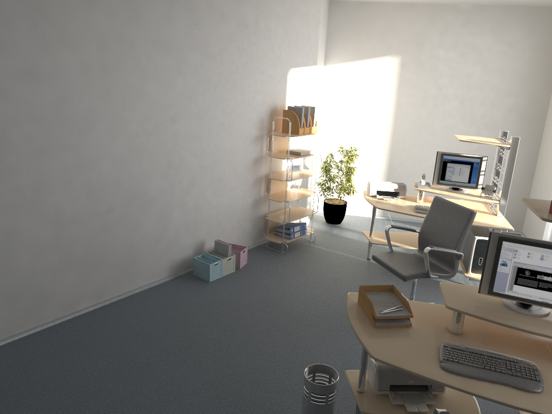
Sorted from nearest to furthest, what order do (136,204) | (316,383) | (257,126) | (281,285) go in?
(316,383)
(136,204)
(281,285)
(257,126)

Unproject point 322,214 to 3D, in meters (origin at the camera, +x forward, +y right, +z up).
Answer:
(7.17, 0.70, -0.12)

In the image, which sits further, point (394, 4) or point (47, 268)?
point (394, 4)

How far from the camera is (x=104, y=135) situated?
391 cm

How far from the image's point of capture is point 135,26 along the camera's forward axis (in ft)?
12.8

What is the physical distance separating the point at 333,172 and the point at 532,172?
8.93ft

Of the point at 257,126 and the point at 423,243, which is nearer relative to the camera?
the point at 423,243

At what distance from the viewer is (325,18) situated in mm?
6351

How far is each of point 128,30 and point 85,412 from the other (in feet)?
9.35

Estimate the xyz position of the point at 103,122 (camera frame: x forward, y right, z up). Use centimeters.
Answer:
(388, -140, 69)

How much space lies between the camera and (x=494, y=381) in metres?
2.28

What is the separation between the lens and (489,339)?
266cm

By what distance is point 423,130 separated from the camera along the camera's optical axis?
6.70 m

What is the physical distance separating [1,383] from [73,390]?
0.49 meters

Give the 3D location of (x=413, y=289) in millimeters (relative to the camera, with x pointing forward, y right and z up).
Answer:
(4278, 1232, -736)

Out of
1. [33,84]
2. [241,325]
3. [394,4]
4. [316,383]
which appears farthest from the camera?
[394,4]

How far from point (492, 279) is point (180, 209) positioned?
3.01 m

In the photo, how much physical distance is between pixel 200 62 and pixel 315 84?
1961mm

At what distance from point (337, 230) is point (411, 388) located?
3.69 metres

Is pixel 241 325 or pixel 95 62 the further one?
pixel 241 325

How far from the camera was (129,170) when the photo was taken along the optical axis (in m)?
4.17

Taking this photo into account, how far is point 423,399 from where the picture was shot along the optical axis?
2.81 m

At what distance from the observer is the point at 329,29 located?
21.7 ft
